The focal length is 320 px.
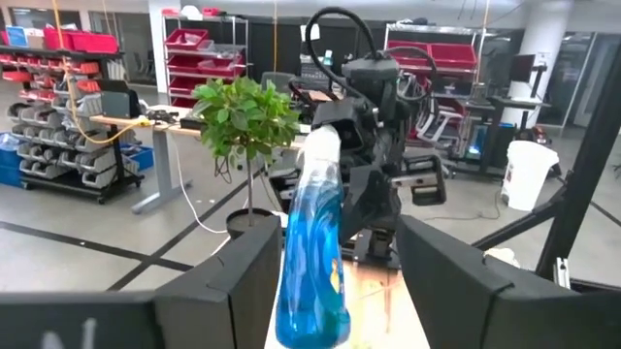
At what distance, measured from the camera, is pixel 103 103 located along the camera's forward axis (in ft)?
7.836

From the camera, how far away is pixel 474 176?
392.9 centimetres

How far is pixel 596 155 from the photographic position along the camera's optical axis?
57.0 cm

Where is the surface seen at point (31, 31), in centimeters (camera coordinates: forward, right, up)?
(235.6, -212.9, 110.4)

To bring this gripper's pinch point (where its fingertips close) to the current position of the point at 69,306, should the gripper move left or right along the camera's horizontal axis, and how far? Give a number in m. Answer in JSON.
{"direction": "left", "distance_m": 0.037}

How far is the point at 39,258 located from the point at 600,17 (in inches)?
244.81

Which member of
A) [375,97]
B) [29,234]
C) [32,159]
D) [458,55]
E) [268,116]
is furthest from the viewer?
[458,55]

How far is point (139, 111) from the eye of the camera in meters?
2.439

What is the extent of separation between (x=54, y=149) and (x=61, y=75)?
0.703 metres

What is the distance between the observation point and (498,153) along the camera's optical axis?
12.197ft

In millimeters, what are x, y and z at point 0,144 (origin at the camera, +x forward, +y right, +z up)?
(2928, -2938, 306)

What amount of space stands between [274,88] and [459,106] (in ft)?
12.107

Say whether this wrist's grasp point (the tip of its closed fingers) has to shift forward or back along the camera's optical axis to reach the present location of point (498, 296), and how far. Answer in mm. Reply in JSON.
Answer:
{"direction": "back", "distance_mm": 52}

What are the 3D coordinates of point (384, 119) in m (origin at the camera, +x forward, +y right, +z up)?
(0.371, 0.084, 0.068)

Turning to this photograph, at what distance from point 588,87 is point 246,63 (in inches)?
187.91

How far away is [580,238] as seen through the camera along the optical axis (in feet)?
8.757

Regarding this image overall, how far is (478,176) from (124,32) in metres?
5.764

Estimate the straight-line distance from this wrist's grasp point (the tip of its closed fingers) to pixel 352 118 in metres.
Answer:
0.204

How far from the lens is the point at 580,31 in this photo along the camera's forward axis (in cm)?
396.5

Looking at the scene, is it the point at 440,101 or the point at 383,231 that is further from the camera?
the point at 440,101

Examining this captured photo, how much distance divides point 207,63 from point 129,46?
147.4 cm

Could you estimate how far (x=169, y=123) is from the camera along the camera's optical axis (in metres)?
2.287

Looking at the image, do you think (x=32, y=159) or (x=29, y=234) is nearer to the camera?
(x=29, y=234)

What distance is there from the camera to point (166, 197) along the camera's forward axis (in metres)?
2.899

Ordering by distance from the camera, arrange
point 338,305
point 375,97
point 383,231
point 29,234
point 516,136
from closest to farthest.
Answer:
point 338,305, point 375,97, point 383,231, point 29,234, point 516,136

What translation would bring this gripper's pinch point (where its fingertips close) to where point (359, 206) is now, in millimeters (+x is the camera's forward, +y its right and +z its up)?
(175, 32, -7)

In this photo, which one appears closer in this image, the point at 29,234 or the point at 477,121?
the point at 29,234
